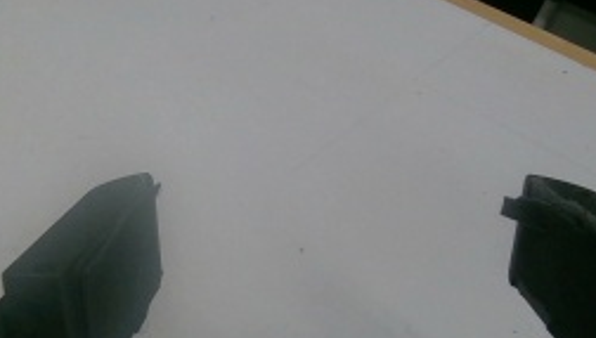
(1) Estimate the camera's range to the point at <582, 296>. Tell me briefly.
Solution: Around 8 cm.
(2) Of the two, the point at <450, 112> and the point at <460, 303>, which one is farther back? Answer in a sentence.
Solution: It would be the point at <450, 112>.
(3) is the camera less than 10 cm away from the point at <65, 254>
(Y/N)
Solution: Y.
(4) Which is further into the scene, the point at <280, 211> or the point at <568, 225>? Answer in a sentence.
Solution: That's the point at <280, 211>.
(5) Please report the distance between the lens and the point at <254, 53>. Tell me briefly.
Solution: Somewhere near 31 cm.
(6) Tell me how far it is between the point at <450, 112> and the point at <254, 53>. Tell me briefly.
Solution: Best guess: 12 cm.
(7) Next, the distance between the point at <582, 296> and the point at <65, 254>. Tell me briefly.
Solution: Around 8 cm, point to point.
